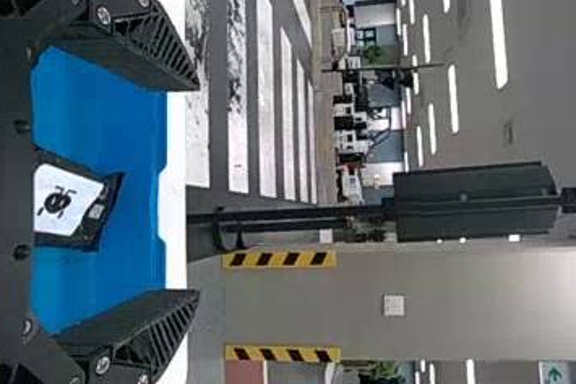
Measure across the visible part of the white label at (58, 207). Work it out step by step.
Real span ≈ 5.5 cm
Edges: (50, 232), (71, 174)
Apparent span = √((71 − 50)² + (232 − 174)²) = 62 px
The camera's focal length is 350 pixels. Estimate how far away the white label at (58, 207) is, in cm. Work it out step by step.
Distance from the camera = focal length × real span / apparent span = 350 × 5.5 / 62 = 31.0 cm
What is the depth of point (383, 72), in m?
7.050
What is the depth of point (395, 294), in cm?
228.3
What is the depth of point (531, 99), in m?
3.572
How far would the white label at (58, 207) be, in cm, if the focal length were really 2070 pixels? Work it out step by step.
Distance from the camera = focal length × real span / apparent span = 2070 × 5.5 / 62 = 183.6 cm
